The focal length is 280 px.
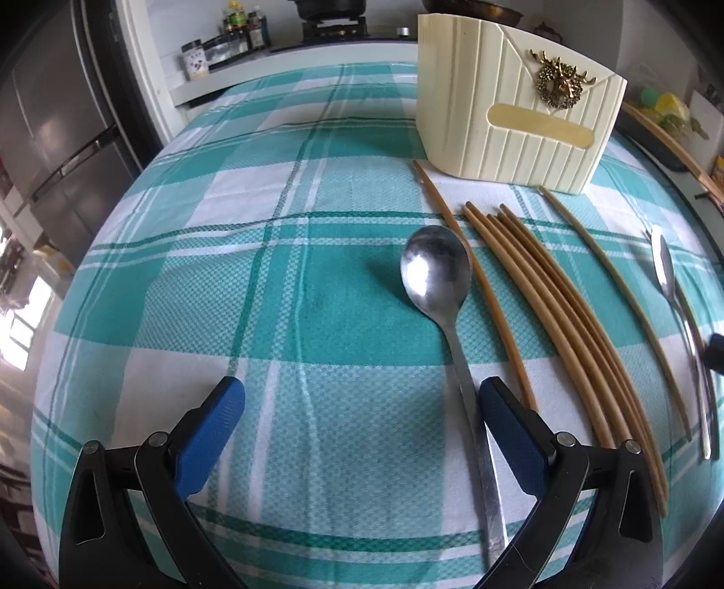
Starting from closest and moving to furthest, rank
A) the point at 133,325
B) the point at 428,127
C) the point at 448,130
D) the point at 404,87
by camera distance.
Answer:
the point at 133,325 → the point at 448,130 → the point at 428,127 → the point at 404,87

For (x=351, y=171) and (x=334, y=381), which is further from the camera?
(x=351, y=171)

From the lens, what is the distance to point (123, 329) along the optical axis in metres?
0.136

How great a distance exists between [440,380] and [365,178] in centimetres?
15.1

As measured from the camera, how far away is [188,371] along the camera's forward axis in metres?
0.121

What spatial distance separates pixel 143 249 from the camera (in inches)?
6.90

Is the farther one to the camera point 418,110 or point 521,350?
point 418,110

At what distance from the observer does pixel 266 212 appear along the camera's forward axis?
0.592 feet

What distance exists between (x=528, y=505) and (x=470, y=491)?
3.0 centimetres

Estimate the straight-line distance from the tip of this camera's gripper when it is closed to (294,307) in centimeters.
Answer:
4.6

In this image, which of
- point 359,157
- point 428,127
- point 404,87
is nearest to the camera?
point 428,127

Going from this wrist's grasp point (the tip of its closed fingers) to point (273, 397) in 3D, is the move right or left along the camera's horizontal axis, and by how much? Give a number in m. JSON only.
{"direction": "left", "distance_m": 0.038}

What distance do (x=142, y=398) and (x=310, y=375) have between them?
0.329 feet

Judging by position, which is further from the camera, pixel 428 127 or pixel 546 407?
pixel 428 127

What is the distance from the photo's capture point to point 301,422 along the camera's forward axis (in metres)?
0.108

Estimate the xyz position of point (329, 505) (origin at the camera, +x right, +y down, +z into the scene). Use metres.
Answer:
(-0.012, 0.081, 0.088)

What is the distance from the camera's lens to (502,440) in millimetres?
83

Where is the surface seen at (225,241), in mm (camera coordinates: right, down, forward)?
(-89, -39, 168)

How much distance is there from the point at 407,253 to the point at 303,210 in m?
0.087

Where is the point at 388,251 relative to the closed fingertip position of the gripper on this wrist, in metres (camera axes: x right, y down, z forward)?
(0.016, -0.062, 0.024)

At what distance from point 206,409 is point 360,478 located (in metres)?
0.064

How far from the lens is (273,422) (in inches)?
4.24

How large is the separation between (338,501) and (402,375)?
6.0cm

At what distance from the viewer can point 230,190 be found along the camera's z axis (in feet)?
0.662

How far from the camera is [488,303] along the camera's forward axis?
132 mm

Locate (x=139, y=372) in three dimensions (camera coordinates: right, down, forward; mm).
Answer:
(-127, 42, 120)

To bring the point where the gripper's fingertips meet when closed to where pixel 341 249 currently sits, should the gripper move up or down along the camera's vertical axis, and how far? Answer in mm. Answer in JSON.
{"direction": "up", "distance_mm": 63}
